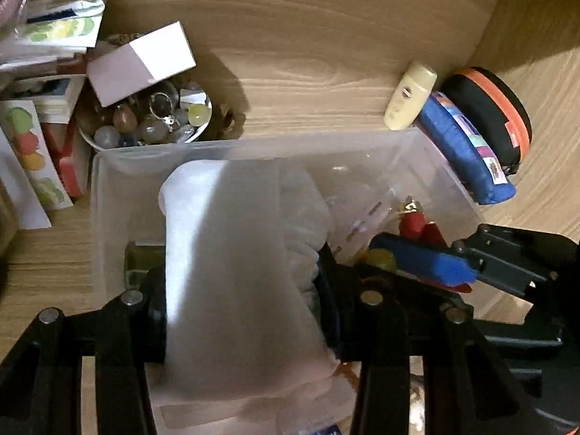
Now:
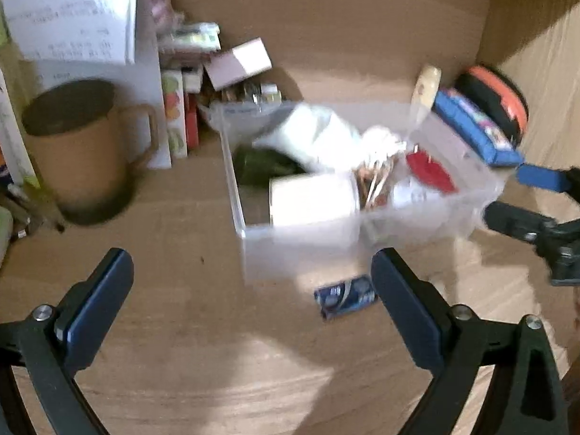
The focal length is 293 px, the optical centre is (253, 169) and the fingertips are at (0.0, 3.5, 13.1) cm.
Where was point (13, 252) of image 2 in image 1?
out of view
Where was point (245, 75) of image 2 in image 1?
[151, 81]
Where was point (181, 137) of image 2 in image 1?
[56, 188]
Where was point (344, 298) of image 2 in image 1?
out of view
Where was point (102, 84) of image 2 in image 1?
out of view
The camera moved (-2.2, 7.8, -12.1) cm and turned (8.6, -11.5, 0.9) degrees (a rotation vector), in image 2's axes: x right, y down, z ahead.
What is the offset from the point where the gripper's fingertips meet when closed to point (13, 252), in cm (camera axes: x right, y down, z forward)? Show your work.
Match in image 1: out of view, so can't triangulate
Depth ≈ 20.6 cm
Right of the camera ≈ -23.5 cm
Down from the camera ≈ 8.1 cm
Offset = (right, down, depth) − fingertips = (-23.5, 8.1, 20.6) − (0.0, 3.5, 13.1) = (-23.5, 4.6, 7.5) cm
Between the fingers? no
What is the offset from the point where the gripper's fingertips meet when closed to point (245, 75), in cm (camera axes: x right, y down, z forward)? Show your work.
Match in image 1: (151, 81)
Lens distortion: small
Corrected for the turn = (151, 81) rotated by (-8.6, 11.5, -0.9) degrees = (215, 131)
Parallax in y = 131 − 75 = 56 px
Pixels from centre = 131 − 169 = -38 px
Depth = (focal length × move down − pixels from centre × move ahead) ÷ parallax = (293 × 7.8 − (-38) × (-12.1)) ÷ 56 = (2285.4 − 459.8) ÷ 56 = 1825.6 ÷ 56 = 32.6 cm
Right of the camera ≈ -1.0 cm
Down from the camera ≈ -10.9 cm
Offset = (right, down, depth) − fingertips = (-1.0, -10.9, 32.6) − (0.0, 3.5, 13.1) = (-1.0, -14.4, 19.5) cm
Between the fingers? no
